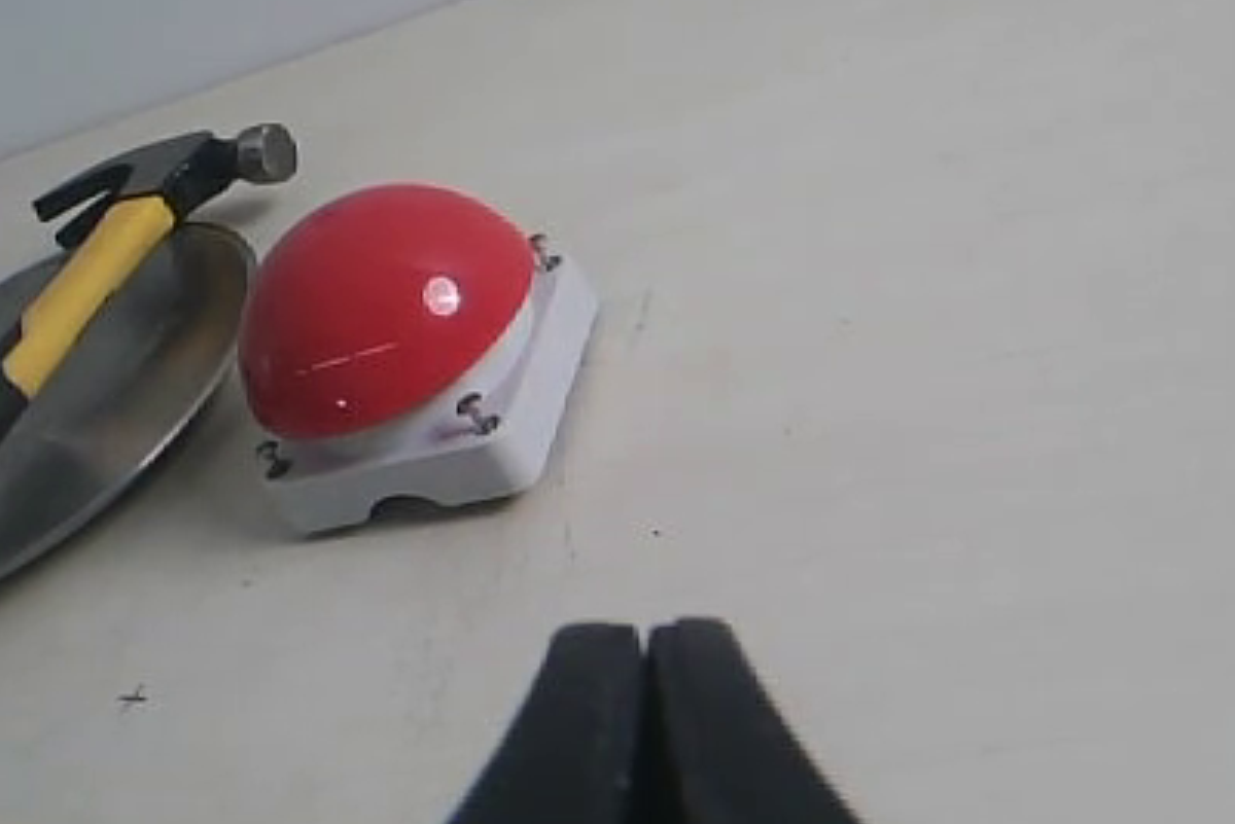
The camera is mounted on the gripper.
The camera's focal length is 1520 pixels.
A gripper closing on the red button needs an opening of about 0.088 m.
Of the hammer and the red button, the camera is farther from the hammer.
